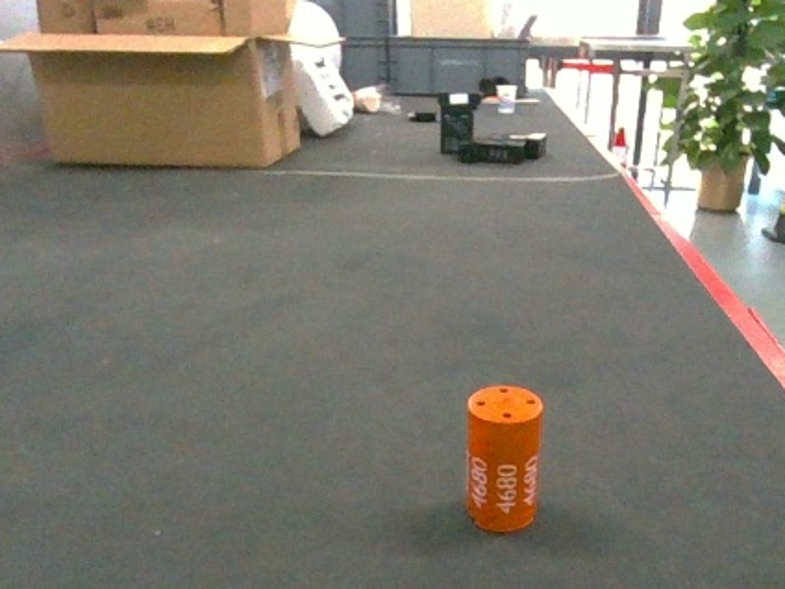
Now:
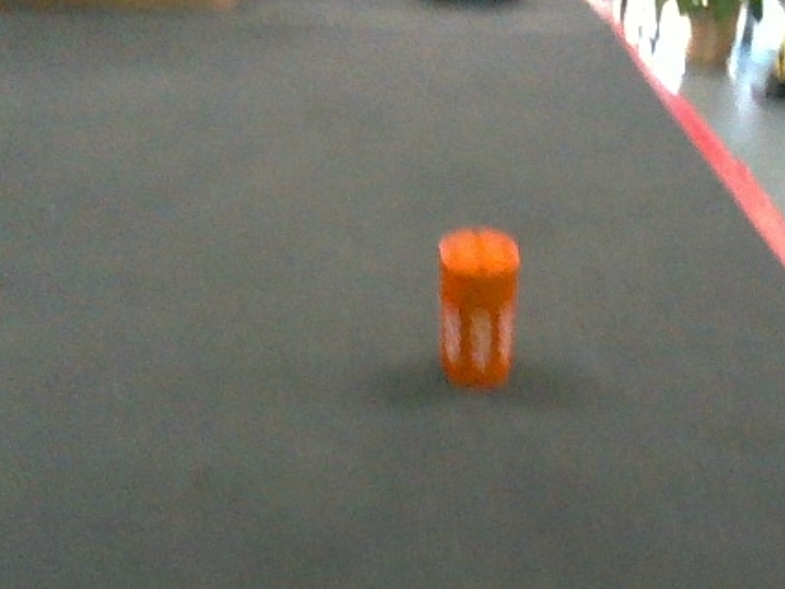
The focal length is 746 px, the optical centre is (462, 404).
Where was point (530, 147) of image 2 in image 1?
[551, 296]
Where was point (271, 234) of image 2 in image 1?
[307, 380]
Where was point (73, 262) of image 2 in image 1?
[122, 406]
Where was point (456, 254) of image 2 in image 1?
[483, 405]
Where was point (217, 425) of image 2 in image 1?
[252, 568]
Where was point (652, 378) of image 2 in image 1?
[674, 523]
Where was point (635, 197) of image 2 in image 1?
[652, 343]
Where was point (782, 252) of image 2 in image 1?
out of view
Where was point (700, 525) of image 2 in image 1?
out of view
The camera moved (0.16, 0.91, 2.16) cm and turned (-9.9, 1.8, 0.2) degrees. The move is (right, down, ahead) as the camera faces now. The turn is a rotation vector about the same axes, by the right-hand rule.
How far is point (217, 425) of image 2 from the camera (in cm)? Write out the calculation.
In image 1: (252, 568)
Lens distortion: small
Corrected for the turn = (252, 568) rotated by (9.9, -1.8, -0.2) degrees = (232, 438)
Parallax in x = 232 - 217 = 15 px
Pixels from centre = 232 - 462 = -230 px
Depth = (focal length · move right - pixels from centre · move ahead) / parallax = (746 · 0.16 - (-230) · 2.16) / 15 = (119.36 - (-496.8)) / 15 = 616.16 / 15 = 41.1 cm
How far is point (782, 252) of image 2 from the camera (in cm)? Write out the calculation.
In image 1: out of view, so can't triangulate
Depth by eye ≈ 63.0 cm
